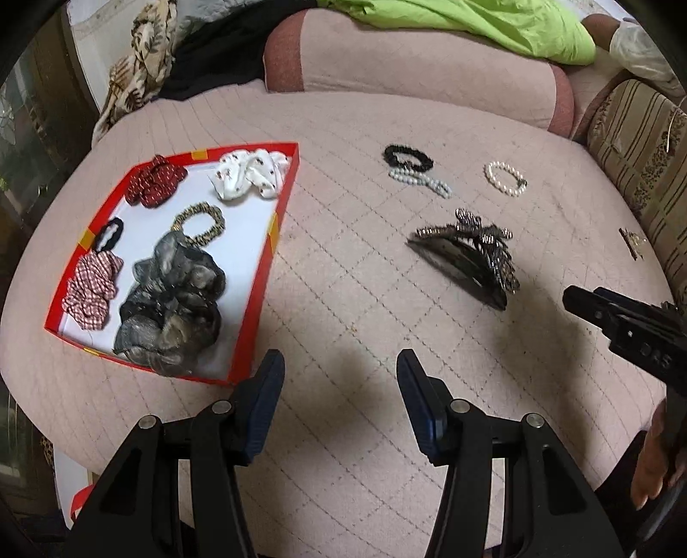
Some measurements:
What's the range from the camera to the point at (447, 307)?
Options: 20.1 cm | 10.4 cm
20.1 cm
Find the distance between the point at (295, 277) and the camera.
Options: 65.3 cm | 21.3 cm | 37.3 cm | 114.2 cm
21.3 cm
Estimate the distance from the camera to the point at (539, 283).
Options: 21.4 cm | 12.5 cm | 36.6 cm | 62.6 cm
21.4 cm
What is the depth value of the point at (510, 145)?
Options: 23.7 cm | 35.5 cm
35.5 cm
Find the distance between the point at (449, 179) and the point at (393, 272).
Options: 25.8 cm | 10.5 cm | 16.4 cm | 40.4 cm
16.4 cm
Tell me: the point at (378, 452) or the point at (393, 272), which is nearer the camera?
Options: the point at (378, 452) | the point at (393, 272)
the point at (378, 452)
